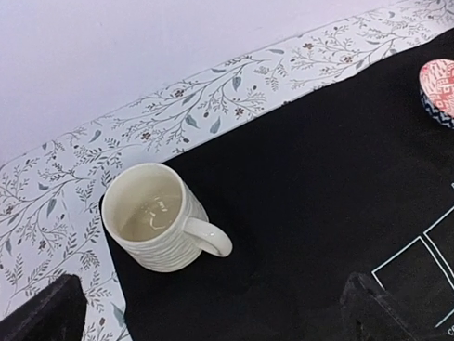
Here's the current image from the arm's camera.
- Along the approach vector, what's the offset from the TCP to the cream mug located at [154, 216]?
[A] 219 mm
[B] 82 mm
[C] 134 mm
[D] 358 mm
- [A] 219 mm
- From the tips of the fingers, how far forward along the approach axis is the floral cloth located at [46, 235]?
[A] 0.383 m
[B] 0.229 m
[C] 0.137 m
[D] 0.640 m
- [B] 0.229 m
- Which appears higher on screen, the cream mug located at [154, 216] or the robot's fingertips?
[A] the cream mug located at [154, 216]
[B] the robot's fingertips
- [A] the cream mug located at [154, 216]
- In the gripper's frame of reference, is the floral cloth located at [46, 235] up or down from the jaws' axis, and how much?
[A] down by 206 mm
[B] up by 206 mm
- [A] down by 206 mm
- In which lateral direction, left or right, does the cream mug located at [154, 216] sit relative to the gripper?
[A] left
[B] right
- [A] left
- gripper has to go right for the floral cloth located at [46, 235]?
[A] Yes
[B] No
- [B] No
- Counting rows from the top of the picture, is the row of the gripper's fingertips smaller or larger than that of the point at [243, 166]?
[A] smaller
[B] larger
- [B] larger
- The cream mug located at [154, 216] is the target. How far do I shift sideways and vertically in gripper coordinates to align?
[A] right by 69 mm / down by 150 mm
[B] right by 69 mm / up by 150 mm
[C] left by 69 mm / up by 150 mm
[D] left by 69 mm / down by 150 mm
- [D] left by 69 mm / down by 150 mm
